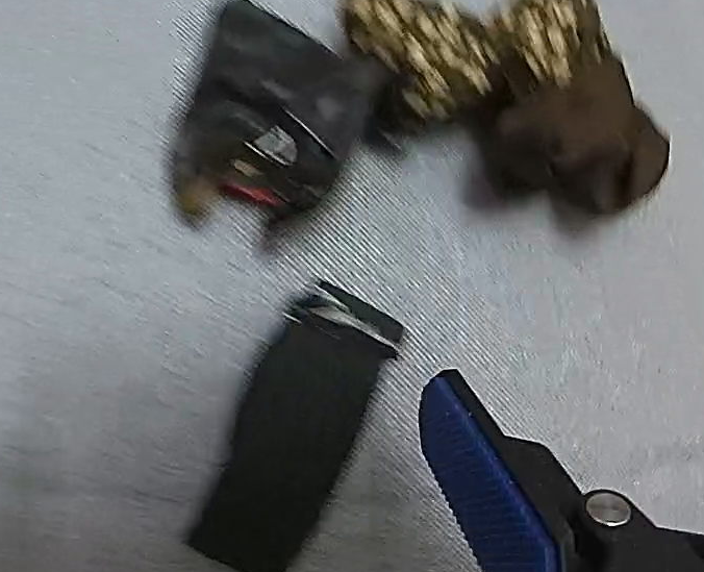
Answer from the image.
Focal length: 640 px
Q1. Camera-to-black wrapper at (292, 445) range? Use cm.
A1. 12.6 cm

Q2. Camera-to-spot at (368, 505) range? Use cm.
A2. 15.6 cm

Q3. Camera-to-spot at (302, 1) range? Use cm.
A3. 17.5 cm

